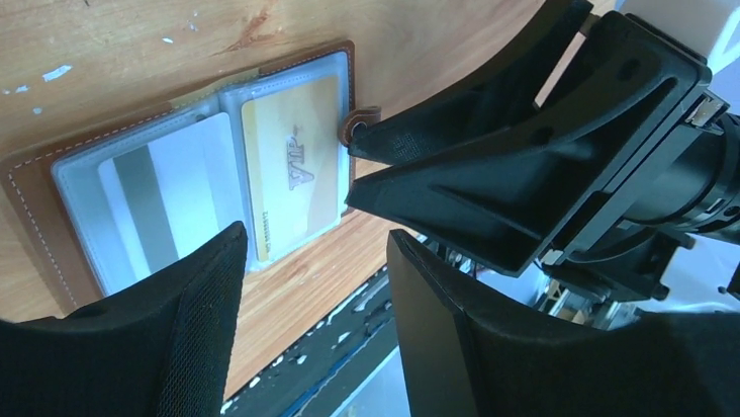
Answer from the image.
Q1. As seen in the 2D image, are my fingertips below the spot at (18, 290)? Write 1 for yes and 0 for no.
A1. 0.

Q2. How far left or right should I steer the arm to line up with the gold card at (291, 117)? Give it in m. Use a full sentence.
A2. The sideways correction needed to align the end effector with the gold card at (291, 117) is 0.013 m to the left.

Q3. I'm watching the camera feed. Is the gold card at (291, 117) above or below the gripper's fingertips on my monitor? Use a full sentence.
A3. The gold card at (291, 117) appears above the gripper's fingertips in the picture.

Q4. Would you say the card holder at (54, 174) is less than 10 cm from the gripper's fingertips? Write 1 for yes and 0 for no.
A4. 1

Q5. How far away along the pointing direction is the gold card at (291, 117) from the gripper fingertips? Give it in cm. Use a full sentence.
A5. In the pointing direction, the distance still to close between the jaws and the gold card at (291, 117) is 6.4 cm.

